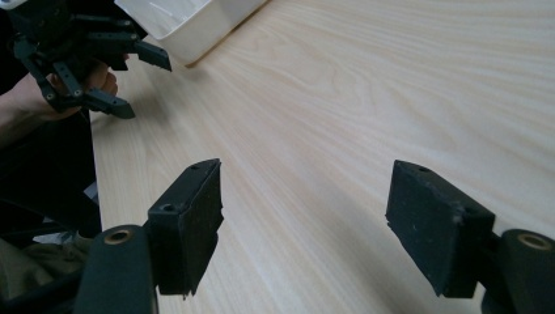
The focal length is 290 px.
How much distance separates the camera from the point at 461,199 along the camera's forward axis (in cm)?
7.0

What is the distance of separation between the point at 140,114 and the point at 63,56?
4.22 inches

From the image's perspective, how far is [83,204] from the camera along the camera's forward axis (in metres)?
0.530

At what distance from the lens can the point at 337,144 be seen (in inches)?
7.79

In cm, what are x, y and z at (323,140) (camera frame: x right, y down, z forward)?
(3.4, -1.2, 20.6)

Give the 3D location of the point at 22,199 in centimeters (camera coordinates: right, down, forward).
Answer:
(-41.8, 7.0, 46.5)

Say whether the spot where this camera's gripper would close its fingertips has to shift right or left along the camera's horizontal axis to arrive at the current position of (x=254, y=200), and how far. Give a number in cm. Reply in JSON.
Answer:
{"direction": "left", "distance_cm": 2.5}

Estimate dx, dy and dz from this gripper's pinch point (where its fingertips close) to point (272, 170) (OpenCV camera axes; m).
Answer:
(-0.012, 0.004, 0.099)

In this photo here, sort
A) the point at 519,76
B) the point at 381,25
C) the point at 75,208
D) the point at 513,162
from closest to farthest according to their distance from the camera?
the point at 513,162
the point at 519,76
the point at 381,25
the point at 75,208

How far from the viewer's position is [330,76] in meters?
0.242

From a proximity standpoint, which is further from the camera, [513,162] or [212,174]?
[513,162]

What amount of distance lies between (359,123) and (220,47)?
250mm

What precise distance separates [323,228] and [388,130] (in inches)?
3.02

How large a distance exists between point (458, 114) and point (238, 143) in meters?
0.162

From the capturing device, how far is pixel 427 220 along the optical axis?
0.078m

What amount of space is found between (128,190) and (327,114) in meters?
0.209

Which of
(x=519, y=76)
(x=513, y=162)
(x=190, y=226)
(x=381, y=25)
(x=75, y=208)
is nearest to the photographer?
(x=190, y=226)

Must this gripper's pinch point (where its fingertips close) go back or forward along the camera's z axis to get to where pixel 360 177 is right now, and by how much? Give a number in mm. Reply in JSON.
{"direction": "forward", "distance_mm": 63}

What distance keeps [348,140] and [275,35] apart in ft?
0.619

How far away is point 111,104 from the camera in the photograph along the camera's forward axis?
0.261 meters

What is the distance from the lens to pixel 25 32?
0.260m

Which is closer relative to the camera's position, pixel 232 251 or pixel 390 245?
pixel 390 245

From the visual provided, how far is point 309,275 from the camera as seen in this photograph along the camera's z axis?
156 mm

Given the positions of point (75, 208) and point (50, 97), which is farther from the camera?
point (75, 208)

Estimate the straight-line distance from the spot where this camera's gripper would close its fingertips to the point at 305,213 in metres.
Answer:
0.073

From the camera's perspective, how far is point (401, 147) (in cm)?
17.4

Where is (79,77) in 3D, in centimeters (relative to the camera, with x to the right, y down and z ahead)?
(-21.1, -8.4, 30.0)
